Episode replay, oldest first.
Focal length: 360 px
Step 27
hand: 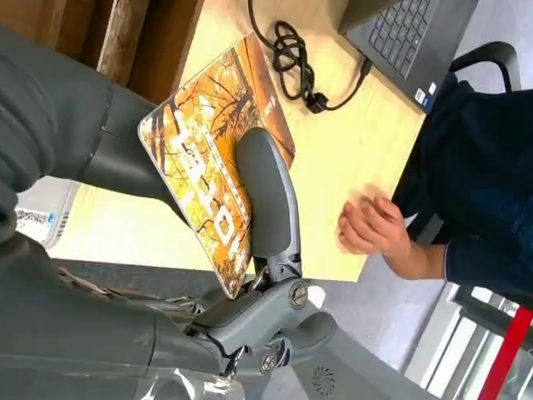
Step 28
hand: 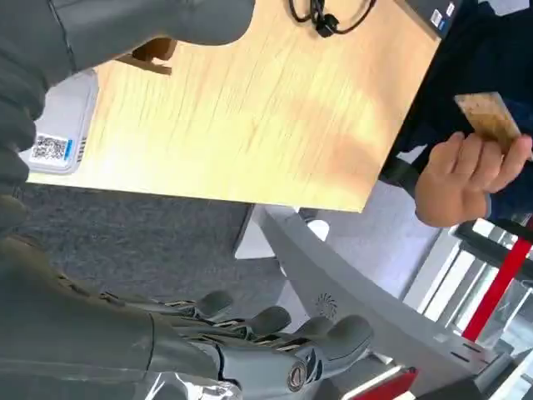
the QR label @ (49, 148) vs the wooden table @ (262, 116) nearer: the QR label
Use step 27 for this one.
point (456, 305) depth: 2898 mm
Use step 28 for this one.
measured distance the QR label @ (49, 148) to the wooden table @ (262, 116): 221 mm
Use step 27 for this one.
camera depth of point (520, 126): 649 mm
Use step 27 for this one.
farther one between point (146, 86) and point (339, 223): point (339, 223)
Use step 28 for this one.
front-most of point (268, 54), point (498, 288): point (268, 54)
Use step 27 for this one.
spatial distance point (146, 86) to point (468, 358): 4065 mm
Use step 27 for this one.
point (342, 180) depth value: 507 mm
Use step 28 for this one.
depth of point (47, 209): 1051 mm
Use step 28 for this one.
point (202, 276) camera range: 1554 mm
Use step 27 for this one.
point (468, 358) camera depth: 3383 mm
